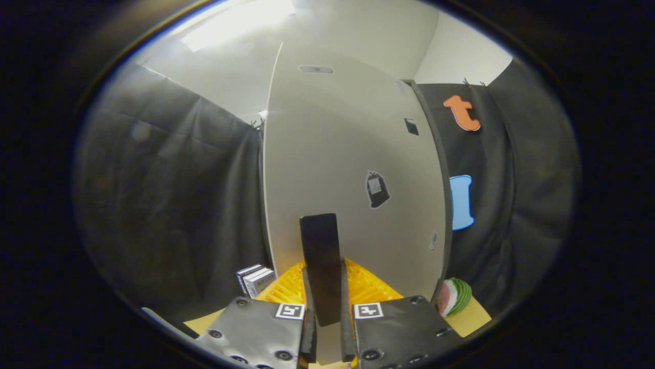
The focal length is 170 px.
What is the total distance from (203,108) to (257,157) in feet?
1.882

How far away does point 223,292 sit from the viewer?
578 millimetres

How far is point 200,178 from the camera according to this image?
2.162ft

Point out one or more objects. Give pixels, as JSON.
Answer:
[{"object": "smaller black square", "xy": [411, 126]}, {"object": "watermelon slice", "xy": [453, 296]}, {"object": "dark door handle", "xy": [321, 266]}, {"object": "black-and-white square marker", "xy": [290, 310]}, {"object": "tan tabletop", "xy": [469, 318]}, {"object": "shoe cabinet door", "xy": [354, 168]}]

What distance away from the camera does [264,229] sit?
1.005 meters

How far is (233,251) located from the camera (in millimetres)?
748

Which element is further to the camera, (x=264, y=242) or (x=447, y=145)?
(x=264, y=242)

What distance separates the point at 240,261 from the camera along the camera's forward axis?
76.1 centimetres

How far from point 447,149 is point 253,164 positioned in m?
1.187

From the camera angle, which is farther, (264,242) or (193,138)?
(264,242)

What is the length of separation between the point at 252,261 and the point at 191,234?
423mm

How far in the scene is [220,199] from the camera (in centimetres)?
76.6

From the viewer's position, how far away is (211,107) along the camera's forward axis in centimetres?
73.3

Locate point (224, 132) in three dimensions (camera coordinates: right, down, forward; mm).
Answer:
(-634, -371, 859)

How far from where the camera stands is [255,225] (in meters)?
0.949

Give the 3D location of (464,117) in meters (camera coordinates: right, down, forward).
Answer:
(0.755, -0.441, 0.634)

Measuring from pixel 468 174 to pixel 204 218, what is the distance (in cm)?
133.9
